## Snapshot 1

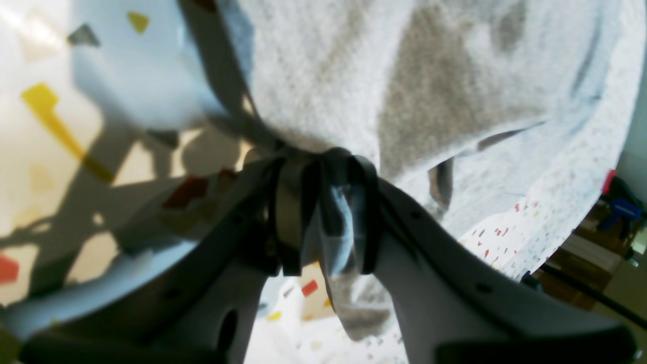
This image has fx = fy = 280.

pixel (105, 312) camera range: 5.1cm.
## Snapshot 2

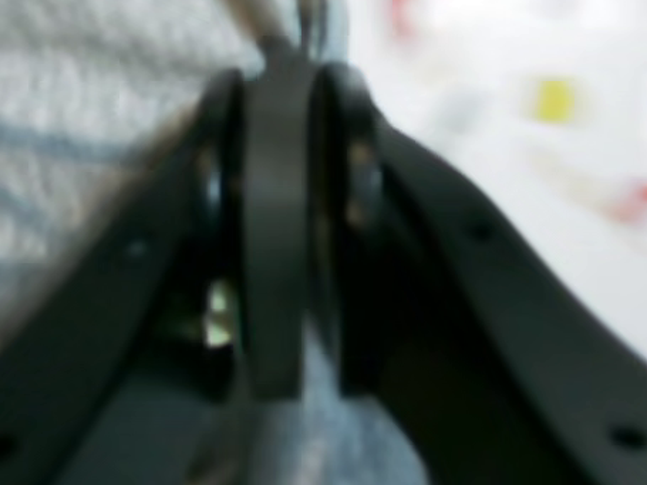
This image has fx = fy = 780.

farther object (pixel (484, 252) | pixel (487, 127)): Pixel (487, 127).
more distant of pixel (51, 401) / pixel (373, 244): Pixel (373, 244).
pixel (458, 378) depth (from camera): 7.7cm.
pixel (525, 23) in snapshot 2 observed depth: 14.1cm.
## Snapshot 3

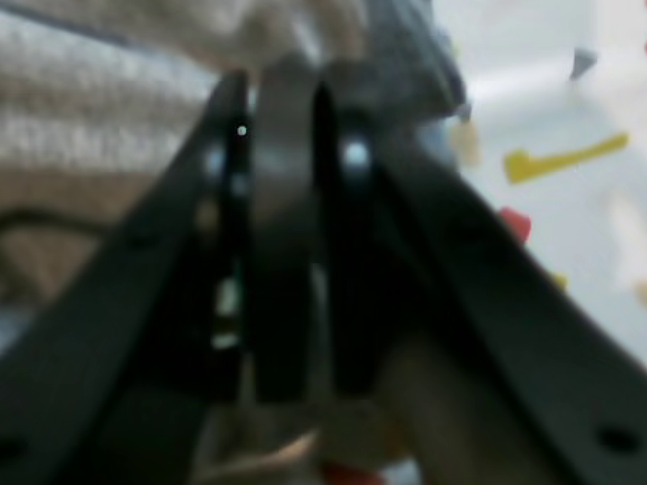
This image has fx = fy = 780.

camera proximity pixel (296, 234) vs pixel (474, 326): Pixel (474, 326).
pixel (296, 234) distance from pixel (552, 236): 12.1cm.
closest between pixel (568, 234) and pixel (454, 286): Pixel (454, 286).
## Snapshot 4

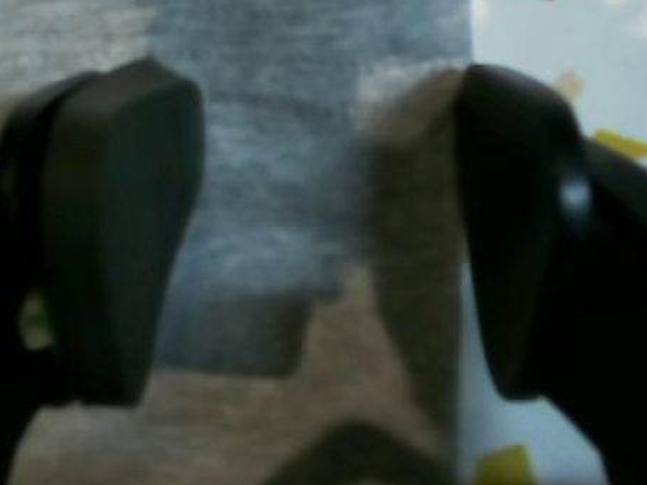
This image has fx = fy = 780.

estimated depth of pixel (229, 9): 10.9cm.
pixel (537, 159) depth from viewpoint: 8.1cm.
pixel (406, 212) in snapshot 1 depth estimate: 7.9cm.
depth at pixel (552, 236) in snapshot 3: 19.6cm.
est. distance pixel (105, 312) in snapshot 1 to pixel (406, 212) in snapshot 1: 7.2cm.
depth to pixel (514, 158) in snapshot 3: 19.4cm.
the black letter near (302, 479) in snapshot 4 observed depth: 13.3cm.
